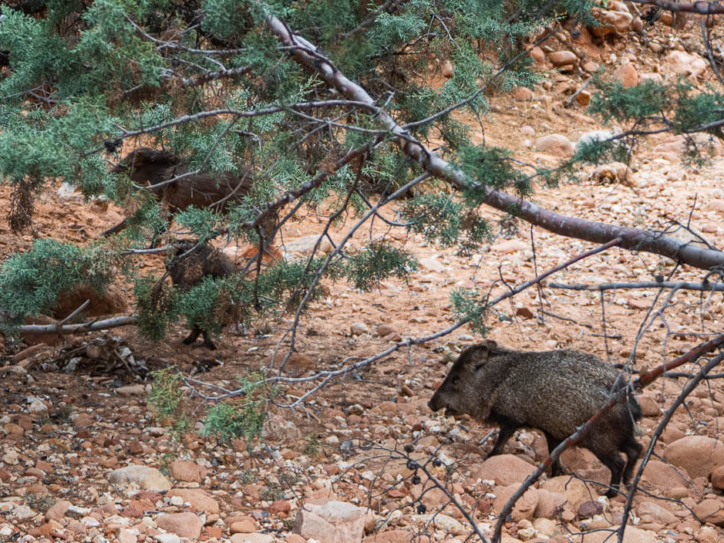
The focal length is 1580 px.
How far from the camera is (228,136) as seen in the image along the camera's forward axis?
367 inches

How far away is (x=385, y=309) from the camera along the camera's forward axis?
15.5m

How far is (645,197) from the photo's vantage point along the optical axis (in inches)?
806

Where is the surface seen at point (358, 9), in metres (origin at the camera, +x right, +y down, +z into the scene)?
(-0.03, -1.71, 10.33)

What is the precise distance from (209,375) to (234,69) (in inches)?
198

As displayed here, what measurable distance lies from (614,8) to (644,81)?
2239 cm

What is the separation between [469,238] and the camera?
7959mm

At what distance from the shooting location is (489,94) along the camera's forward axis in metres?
10.3

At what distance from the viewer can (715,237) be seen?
59.0 ft

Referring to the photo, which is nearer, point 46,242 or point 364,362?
point 364,362

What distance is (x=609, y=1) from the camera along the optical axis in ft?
89.9

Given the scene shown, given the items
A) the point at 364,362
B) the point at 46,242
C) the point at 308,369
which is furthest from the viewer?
the point at 308,369

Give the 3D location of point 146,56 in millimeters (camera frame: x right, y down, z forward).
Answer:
(-895, -891, 6543)

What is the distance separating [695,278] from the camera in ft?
53.1

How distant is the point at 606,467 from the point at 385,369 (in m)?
3.28

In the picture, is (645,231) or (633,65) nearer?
(645,231)

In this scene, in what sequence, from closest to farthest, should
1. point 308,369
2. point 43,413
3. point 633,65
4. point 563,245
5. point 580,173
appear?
point 43,413
point 308,369
point 563,245
point 580,173
point 633,65

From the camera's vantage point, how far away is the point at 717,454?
9712mm

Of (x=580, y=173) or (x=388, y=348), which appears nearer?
(x=388, y=348)

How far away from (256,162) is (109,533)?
2793mm

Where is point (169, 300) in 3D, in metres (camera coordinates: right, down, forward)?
(-1.17, 0.18, 9.59)

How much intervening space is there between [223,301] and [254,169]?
2.57 feet

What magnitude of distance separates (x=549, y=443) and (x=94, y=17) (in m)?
4.60
